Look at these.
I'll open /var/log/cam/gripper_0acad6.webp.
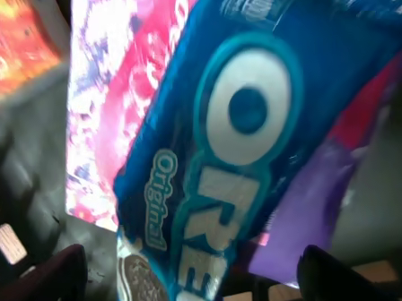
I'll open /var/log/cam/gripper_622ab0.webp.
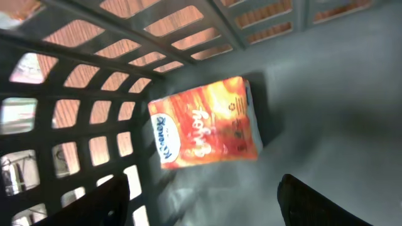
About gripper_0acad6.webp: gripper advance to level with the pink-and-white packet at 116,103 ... 3.9 centimeters
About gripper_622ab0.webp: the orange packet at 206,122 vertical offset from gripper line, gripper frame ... 0.9 centimeters up
